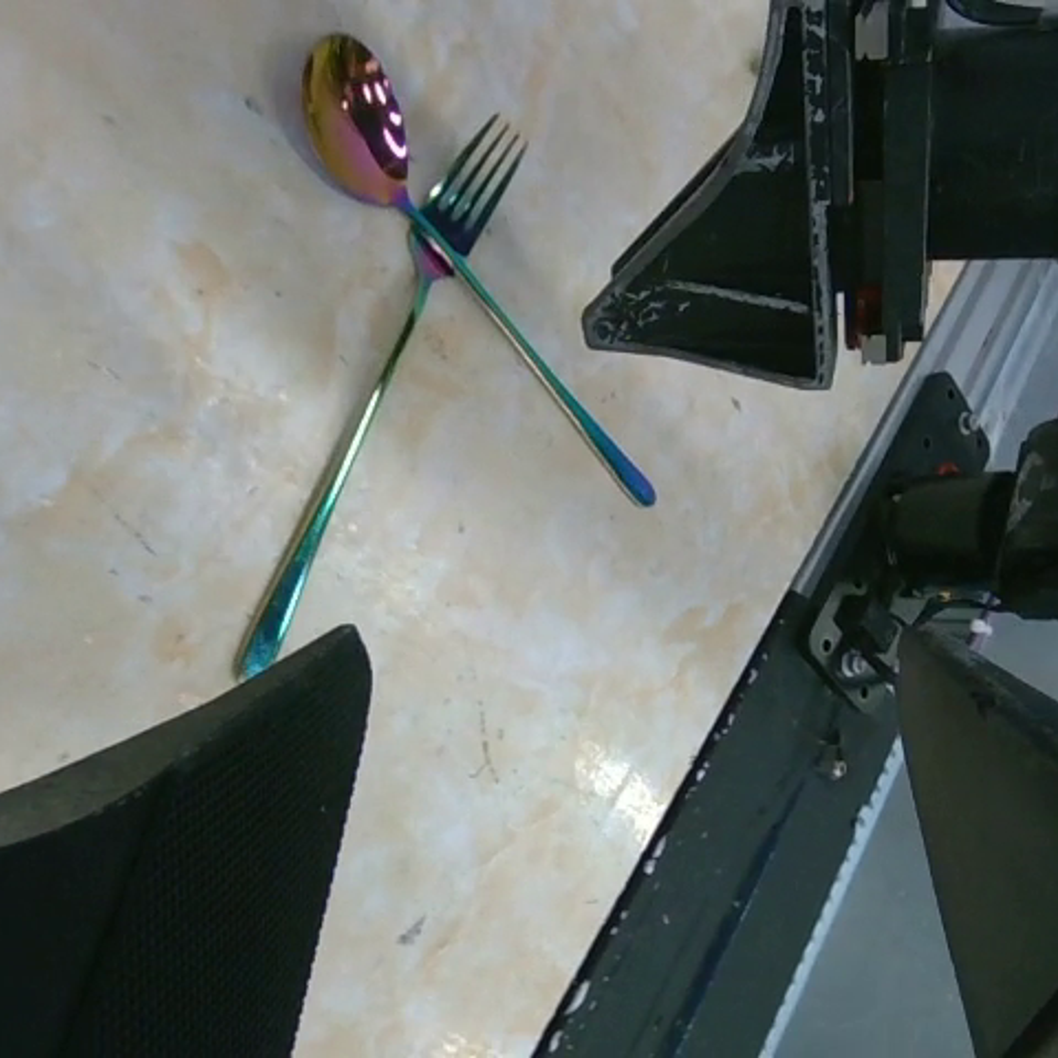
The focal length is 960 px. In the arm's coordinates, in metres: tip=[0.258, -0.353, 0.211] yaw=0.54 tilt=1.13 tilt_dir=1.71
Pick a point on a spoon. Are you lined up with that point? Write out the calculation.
Spoon: at (353, 115)
Where the gripper would land, going straight down: (239, 640)
Gap right in the image ~ 0.018 m
Gap up in the image ~ 0.166 m
Image right, in the arm's axes = (cos(yaw), sin(yaw)) = (cos(0.54), sin(0.54)) = (0.858, 0.514)
Image up, in the arm's axes = (-sin(yaw), cos(yaw)) = (-0.514, 0.858)
Move = gap right * image right + gap up * image up = 0.018 * (0.858, 0.514) + 0.166 * (-0.514, 0.858) = (-0.070, 0.152) m
Goal = tip + move = (0.258, -0.353) + (-0.070, 0.152) = (0.188, -0.201) m
Distance to move = sqrt((-0.070)**2 + 0.152**2) = 0.167 m
Lined up (within 0.02 m)? 0.167 >= 0.02, so no
